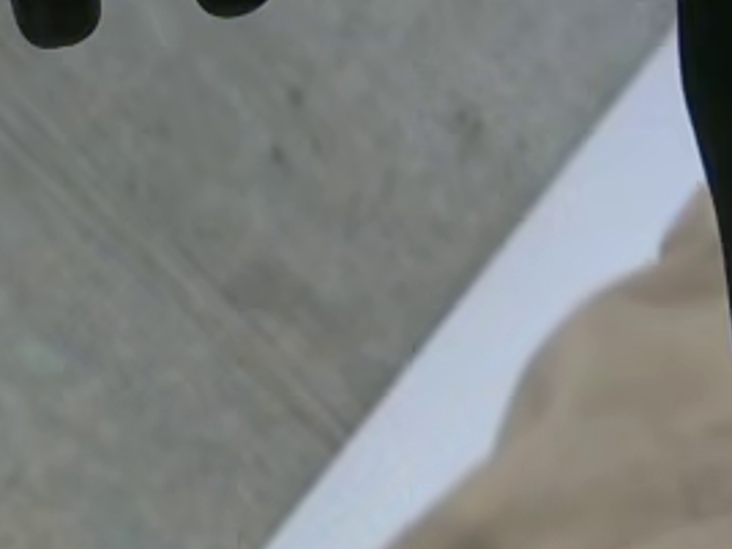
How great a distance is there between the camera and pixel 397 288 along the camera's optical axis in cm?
69.5

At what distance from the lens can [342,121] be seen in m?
0.688

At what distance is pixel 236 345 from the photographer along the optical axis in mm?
641

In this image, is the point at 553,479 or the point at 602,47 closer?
the point at 553,479

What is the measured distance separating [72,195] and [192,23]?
0.130 metres

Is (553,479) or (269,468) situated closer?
(553,479)

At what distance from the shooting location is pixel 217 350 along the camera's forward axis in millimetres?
635

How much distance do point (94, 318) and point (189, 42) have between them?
0.176m

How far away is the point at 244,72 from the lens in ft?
2.169

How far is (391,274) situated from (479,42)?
6.74 inches

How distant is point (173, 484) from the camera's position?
2.016 feet

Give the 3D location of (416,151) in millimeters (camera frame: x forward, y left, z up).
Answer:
(711, -31, 79)

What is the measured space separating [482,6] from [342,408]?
287mm

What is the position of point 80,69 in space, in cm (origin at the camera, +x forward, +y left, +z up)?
(61.5, 16.5, 11.8)

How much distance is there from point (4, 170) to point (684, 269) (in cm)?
38.2

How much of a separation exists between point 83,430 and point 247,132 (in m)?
0.206

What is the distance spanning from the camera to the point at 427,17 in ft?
2.377

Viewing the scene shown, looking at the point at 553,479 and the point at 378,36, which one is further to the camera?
the point at 378,36

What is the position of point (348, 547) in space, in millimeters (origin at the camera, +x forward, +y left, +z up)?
(566, 10, -146)

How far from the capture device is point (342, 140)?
687 millimetres

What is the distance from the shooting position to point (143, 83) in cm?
63.1
